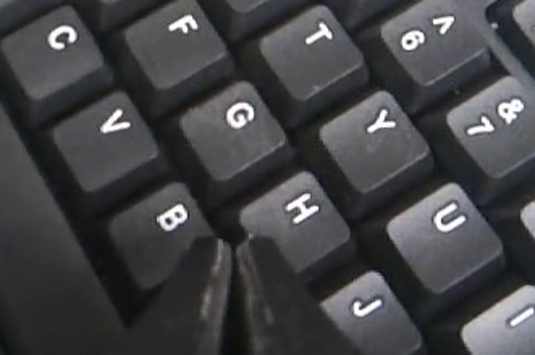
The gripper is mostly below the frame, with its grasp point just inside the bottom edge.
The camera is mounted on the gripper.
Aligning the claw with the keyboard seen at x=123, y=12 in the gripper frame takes 1.8 cm left and 4.2 cm up.
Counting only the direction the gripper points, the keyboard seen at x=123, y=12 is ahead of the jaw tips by 3.7 cm.
